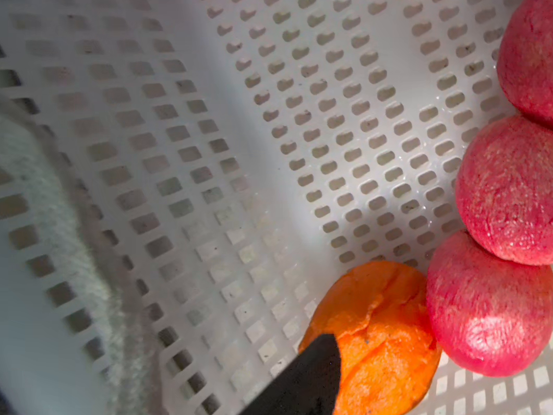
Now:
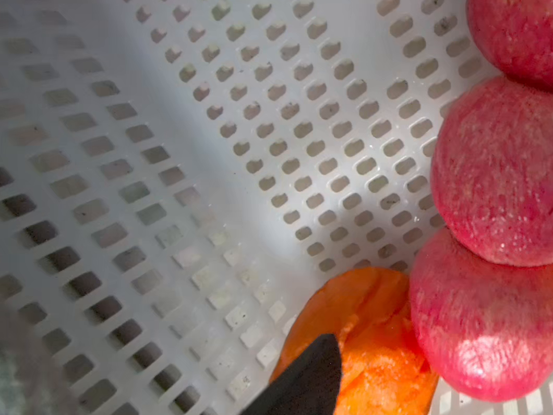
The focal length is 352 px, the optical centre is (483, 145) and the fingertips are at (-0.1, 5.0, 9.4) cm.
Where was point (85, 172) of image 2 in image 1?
[167, 151]
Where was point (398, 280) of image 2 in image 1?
[412, 273]
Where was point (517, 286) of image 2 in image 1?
[518, 279]
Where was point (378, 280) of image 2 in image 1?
[397, 271]
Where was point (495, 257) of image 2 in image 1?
[503, 253]
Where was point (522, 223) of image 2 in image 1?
[529, 227]
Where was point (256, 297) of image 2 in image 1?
[285, 278]
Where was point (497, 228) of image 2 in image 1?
[510, 229]
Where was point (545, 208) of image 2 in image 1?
[547, 218]
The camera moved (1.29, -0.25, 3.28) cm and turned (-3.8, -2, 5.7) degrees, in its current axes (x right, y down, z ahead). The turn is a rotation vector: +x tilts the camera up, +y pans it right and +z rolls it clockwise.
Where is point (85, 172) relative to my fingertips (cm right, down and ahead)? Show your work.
In image 1: (167, 151)
Lens distortion: small
Corrected for the turn = (167, 151) rotated by (3.8, 2, -5.7) degrees = (190, 158)
Disparity in x = 190 - 85 = 105 px
Pixels from centre = 190 - 483 = -293 px
Depth = (focal length * move right - pixels from centre * move ahead) / disparity = (352 * 1.29 - (-293) * 3.28) / 105 = (454.08 - (-961.04)) / 105 = 1415.12 / 105 = 13.5 cm
Right of the camera = (x - centre x) * depth / focal length = (85 - 483) * 13.5 / 352 = -15.3 cm
Down from the camera = (y - centre y) * depth / focal length = (172 - 145) * 13.5 / 352 = 1.0 cm
From the fingertips = (right, down, depth) - fingertips = (-15.3, 1.0, 13.5) - (-0.1, 5.0, 9.4) = (-15.2, -4.0, 4.1) cm
Between the fingers? no
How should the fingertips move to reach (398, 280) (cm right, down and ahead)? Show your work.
In image 1: (412, 273)
Lens distortion: small
Corrected for the turn = (412, 273) rotated by (3.8, 2, -5.7) degrees = (438, 252)
Disparity in x = 438 - 398 = 40 px
Pixels from centre = 438 - 483 = -45 px
Depth = (focal length * move right - pixels from centre * move ahead) / disparity = (352 * 1.29 - (-45) * 3.28) / 40 = (454.08 - (-147.6)) / 40 = 601.68 / 40 = 15.0 cm
Right of the camera ~ -3.7 cm
Down from the camera ~ 5.4 cm
From the fingertips = (right, down, depth) - fingertips = (-3.7, 5.4, 15.0) - (-0.1, 5.0, 9.4) = (-3.6, 0.4, 5.6) cm
Between the fingers? no
